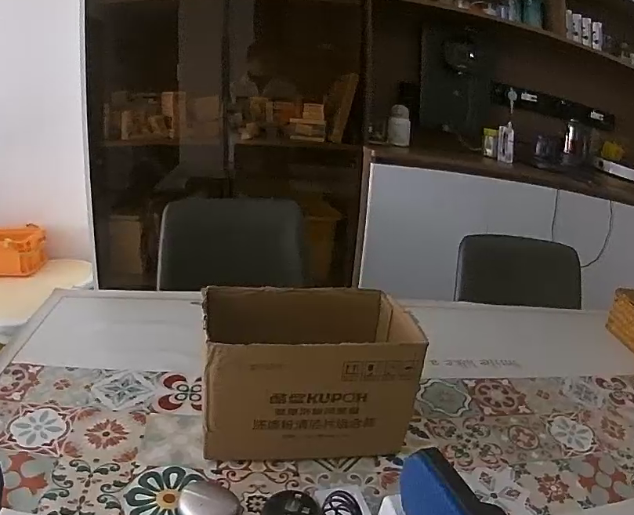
Does the camera see the point at (559, 133) at a greater distance than the point at (469, 190)?
Yep
Farther one, the point at (344, 148) or the point at (59, 226)?
The point at (59, 226)
camera to the point at (256, 136) distance pls
1.4 m
ok so the point at (490, 110) and the point at (198, 185), which one is further away from the camera in this shot
The point at (490, 110)
